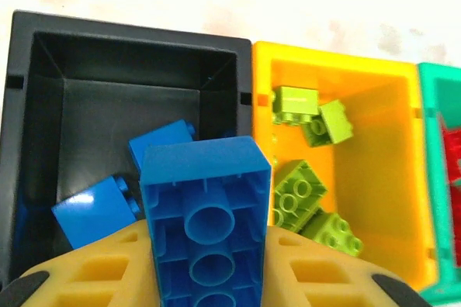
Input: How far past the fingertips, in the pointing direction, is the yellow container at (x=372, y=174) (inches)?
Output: 4.7 inches more.
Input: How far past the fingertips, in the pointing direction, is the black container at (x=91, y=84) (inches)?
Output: 5.5 inches more.
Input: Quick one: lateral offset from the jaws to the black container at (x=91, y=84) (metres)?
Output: 0.085 metres to the left or so.
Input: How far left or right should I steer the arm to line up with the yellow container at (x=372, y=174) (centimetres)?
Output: Roughly 12.0 centimetres to the right for the yellow container at (x=372, y=174).
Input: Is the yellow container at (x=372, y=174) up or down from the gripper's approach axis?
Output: For pointing at the yellow container at (x=372, y=174), the required vertical shift in the gripper's frame is down.
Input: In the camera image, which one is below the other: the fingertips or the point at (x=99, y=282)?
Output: The point at (x=99, y=282) appears below the fingertips in the camera image.
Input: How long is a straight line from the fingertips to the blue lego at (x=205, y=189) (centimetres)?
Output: approx 2.7 centimetres
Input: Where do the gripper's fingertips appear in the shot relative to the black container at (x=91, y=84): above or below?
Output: The gripper's fingertips appear below the black container at (x=91, y=84) in the shot.
